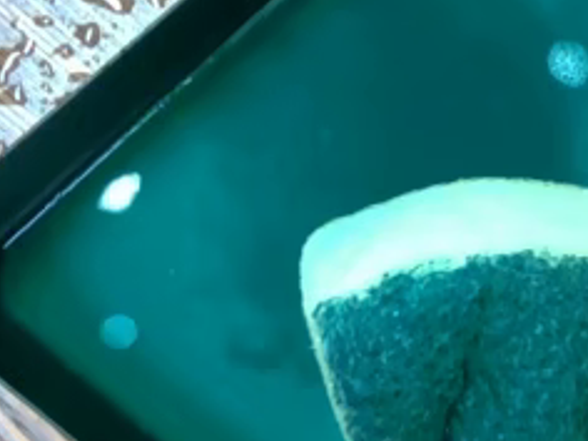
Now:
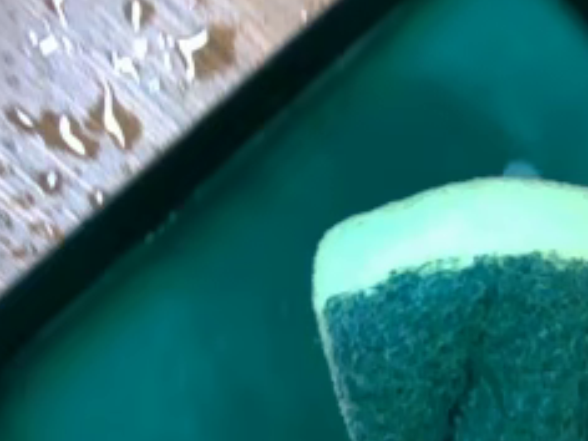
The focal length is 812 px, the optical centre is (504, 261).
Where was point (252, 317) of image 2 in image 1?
[280, 166]
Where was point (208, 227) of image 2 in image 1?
[237, 80]
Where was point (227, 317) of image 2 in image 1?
[257, 165]
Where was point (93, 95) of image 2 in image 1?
out of view
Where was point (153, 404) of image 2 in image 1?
[188, 244]
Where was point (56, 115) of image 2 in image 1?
out of view
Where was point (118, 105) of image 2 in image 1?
out of view
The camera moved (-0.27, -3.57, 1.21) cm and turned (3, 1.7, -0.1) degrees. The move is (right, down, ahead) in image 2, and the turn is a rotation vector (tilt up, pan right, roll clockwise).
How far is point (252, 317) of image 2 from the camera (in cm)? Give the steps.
Match in image 1: (280, 166)
Lens distortion: small
With the camera's turn undone = (280, 166) rotated by (-3, -1.7, 0.1) degrees = (255, 208)
Parallax in y = 208 - 317 = -109 px
Pixels from centre = 208 - 261 = -53 px
Depth = (focal length * move down - pixels from centre * move ahead) / parallax = (812 * (-3.57) - (-53) * 1.21) / (-109) = (-2898.84 - (-64.13)) / (-109) = -2834.71 / (-109) = 26.0 cm
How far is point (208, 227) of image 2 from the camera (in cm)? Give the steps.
Match in image 1: (237, 80)
Lens distortion: small
With the camera's turn undone = (237, 80) rotated by (-3, -1.7, 0.1) degrees = (213, 122)
Parallax in y = 122 - 227 = -105 px
Pixels from centre = 122 - 261 = -139 px
Depth = (focal length * move down - pixels from centre * move ahead) / parallax = (812 * (-3.57) - (-139) * 1.21) / (-105) = (-2898.84 - (-168.19)) / (-105) = -2730.65 / (-105) = 26.0 cm
